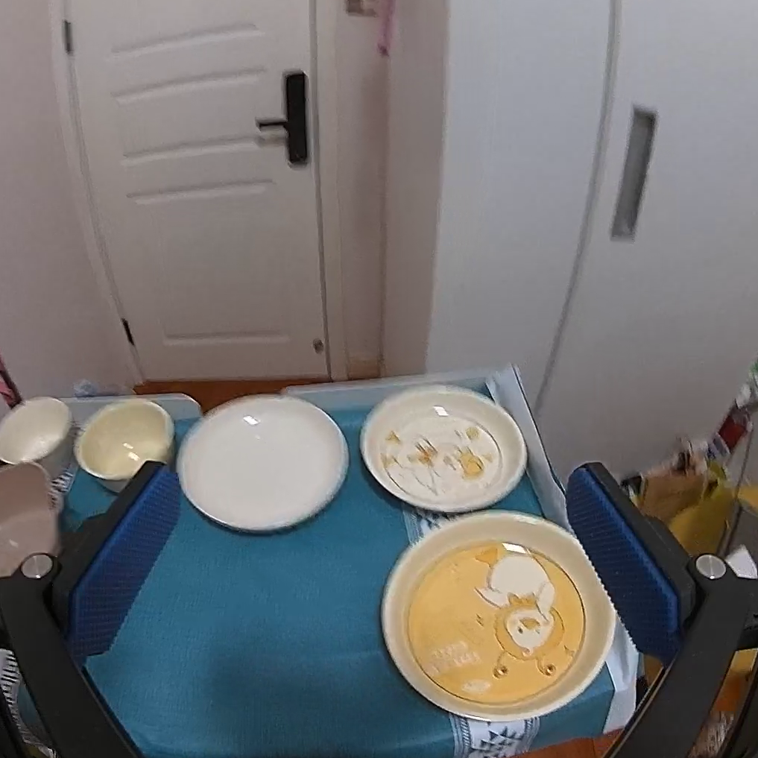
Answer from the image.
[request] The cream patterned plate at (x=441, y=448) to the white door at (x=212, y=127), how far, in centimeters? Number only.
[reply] 117.0
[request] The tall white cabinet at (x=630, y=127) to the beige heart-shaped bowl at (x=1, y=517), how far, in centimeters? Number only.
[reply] 95.3
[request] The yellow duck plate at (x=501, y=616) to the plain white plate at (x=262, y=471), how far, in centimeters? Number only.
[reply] 29.3
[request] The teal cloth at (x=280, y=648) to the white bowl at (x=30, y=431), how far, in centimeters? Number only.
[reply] 43.3
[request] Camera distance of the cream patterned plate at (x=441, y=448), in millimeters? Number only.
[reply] 517
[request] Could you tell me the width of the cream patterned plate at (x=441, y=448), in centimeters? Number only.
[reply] 19.1
